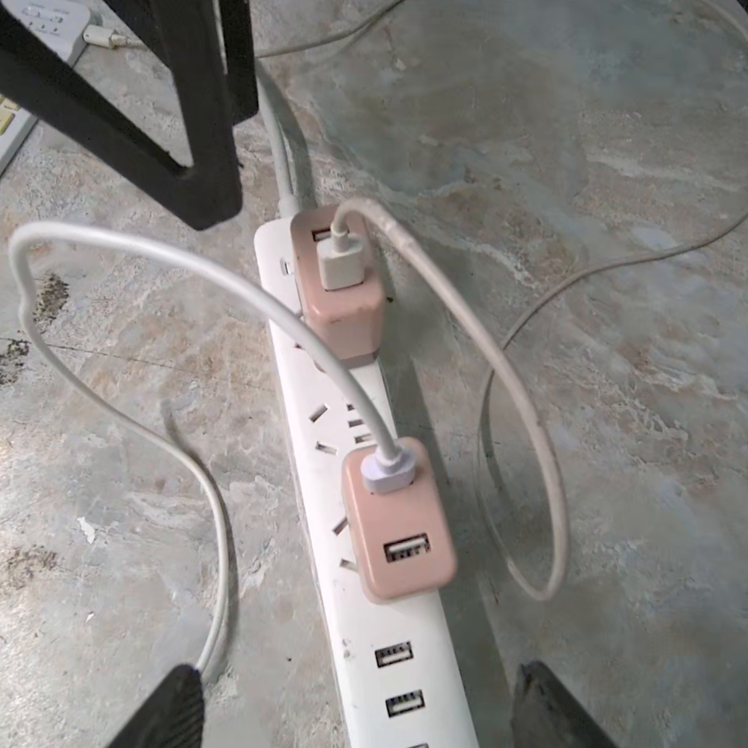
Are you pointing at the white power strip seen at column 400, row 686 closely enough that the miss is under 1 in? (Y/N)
N
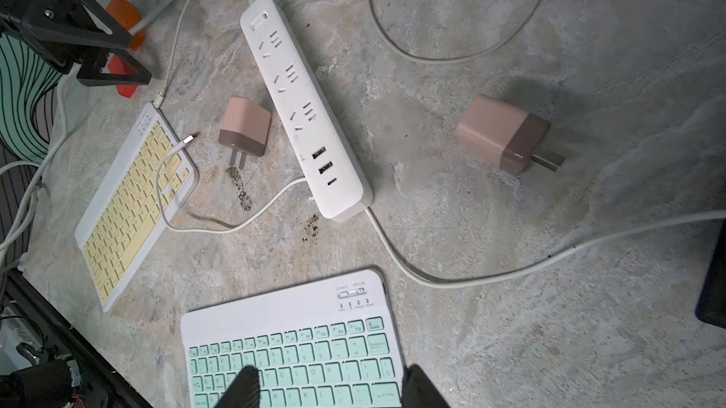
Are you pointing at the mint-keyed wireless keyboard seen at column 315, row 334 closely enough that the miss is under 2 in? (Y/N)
N
